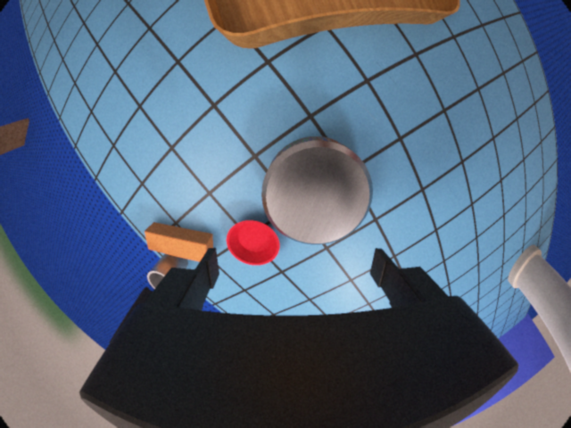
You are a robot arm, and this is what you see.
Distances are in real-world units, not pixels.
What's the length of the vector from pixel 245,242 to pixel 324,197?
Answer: 4.0 inches
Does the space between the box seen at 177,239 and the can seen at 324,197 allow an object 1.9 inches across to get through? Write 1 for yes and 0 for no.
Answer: 1
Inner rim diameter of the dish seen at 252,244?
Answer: 1.8 inches
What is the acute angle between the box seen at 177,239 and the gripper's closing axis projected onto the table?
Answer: 7 deg
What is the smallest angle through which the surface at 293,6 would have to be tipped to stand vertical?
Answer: 90 deg
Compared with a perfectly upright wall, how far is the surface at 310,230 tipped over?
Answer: 90 deg
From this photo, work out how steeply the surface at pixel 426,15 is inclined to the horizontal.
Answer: 88 deg
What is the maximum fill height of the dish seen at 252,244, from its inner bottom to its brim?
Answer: 0.4 inches
